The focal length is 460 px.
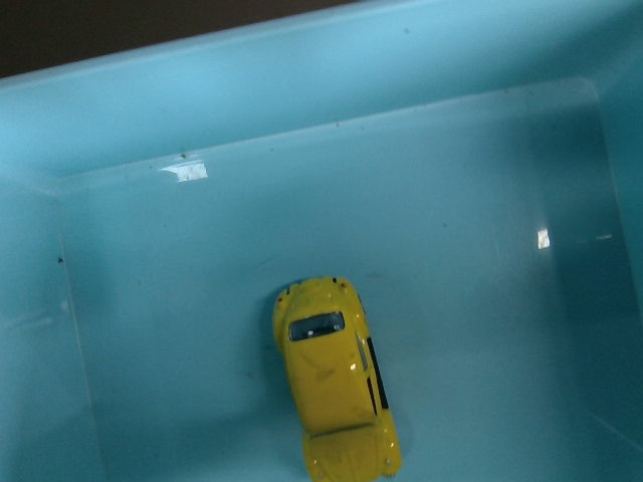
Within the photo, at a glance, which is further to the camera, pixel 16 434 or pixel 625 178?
pixel 625 178

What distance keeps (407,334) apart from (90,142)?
18.8cm

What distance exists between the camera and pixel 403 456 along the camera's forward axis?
0.820ft

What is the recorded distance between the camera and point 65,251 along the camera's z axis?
10.35 inches

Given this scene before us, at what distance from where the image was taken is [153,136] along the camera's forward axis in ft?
0.764

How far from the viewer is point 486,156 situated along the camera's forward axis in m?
0.250

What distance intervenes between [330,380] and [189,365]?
3.55 inches

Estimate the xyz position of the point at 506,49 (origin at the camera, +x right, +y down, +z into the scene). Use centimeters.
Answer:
(8.6, -8.9, 21.7)

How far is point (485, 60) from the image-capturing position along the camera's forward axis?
22.3 centimetres

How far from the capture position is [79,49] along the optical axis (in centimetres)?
26.6

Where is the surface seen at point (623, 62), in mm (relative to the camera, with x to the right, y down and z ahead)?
(142, -84, 218)

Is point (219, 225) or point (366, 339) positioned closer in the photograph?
point (366, 339)

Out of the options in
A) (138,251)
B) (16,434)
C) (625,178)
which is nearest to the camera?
(16,434)

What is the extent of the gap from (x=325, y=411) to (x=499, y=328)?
105 mm

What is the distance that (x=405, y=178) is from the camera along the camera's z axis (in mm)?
253

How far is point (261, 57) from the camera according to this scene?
182 mm

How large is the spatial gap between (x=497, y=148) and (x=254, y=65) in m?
0.139

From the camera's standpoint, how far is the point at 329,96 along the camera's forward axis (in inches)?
8.98

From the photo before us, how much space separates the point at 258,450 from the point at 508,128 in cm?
22.2

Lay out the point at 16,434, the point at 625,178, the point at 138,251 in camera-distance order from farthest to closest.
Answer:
the point at 138,251 > the point at 625,178 > the point at 16,434

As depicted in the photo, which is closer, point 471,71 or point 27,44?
point 471,71

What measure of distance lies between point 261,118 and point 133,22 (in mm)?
102

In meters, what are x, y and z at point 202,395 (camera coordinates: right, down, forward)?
(-0.067, 0.087, 0.258)
